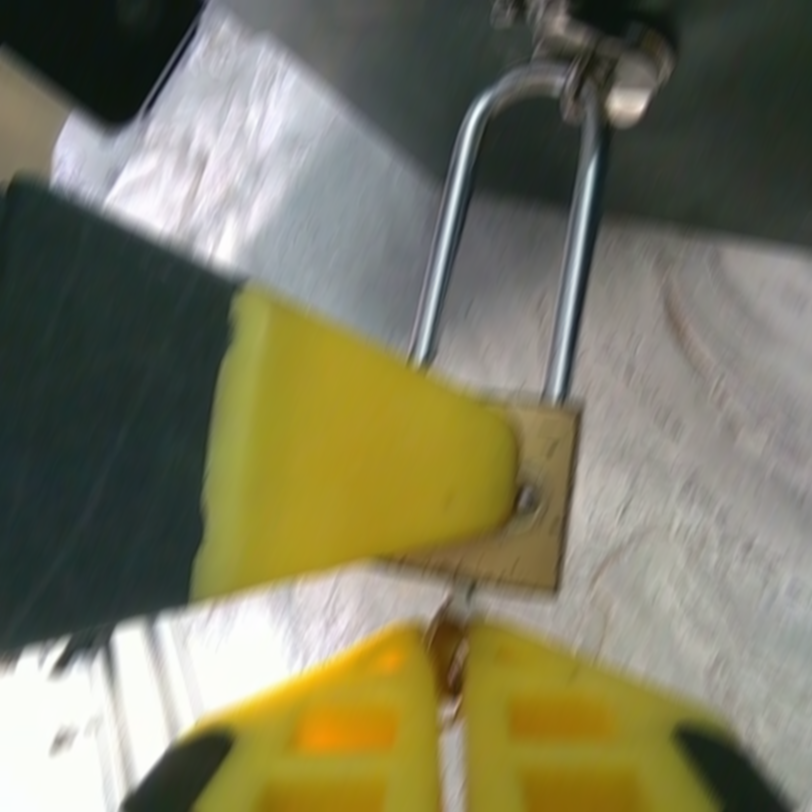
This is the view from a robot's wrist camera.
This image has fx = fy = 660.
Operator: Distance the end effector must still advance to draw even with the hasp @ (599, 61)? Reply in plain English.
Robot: Ignoring sideways offset, the hasp @ (599, 61) is ahead of the fingertips along the tool axis by 1.9 in.
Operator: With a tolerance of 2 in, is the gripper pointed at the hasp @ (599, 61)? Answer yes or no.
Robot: No.
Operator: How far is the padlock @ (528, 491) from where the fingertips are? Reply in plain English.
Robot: The distance separating the padlock @ (528, 491) from the fingertips is 1.1 in.
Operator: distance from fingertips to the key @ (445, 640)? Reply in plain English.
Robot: The separation between the fingertips and the key @ (445, 640) measures 0.4 in.
